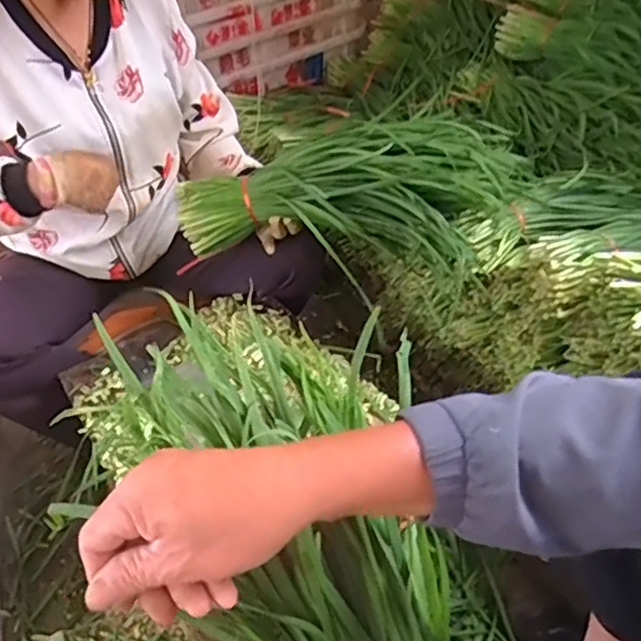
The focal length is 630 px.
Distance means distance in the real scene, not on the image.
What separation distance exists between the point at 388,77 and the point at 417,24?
0.443ft

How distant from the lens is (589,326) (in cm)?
88.2

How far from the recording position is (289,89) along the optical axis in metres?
1.700

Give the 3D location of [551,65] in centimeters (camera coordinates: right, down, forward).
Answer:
(50.6, -55.7, 141.8)

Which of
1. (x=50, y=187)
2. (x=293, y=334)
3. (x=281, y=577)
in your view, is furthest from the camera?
(x=293, y=334)

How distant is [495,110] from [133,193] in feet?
2.754

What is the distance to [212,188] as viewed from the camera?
96.6 cm

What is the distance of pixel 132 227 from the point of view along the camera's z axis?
40.98 inches

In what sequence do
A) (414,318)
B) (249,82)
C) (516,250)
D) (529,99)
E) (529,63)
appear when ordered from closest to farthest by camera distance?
(516,250) < (414,318) < (529,99) < (529,63) < (249,82)

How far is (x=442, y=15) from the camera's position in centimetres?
151.1

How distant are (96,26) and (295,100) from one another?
67.1 centimetres

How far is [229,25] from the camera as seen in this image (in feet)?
4.958

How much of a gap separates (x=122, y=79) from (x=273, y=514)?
2.769 feet

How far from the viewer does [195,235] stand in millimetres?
990

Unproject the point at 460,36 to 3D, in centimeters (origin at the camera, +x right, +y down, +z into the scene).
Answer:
(32.6, -66.4, 150.8)

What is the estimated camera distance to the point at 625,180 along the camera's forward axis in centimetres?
110.8

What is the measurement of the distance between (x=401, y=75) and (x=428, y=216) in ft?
2.568

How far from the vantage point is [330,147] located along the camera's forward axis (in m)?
0.915

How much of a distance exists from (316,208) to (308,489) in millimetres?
640

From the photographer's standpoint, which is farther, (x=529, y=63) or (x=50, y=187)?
(x=529, y=63)

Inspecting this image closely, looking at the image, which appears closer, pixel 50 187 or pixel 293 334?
pixel 50 187

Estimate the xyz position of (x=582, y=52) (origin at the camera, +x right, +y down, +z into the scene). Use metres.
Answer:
(0.534, -0.546, 1.320)

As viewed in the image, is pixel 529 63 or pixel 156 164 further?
pixel 529 63
